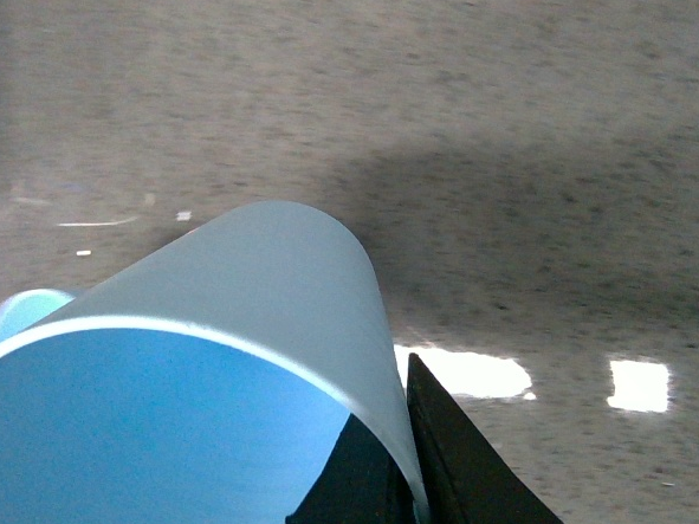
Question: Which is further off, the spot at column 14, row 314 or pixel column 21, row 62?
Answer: pixel column 21, row 62

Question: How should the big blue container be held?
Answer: Pinch its thin wall at the rim gently, without squeezing hard enough to bend it.

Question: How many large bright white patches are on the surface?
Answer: There are two large bright white patches.

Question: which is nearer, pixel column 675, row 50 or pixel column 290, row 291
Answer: pixel column 290, row 291

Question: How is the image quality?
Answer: Slightly soft and grainy, with dull lighting.

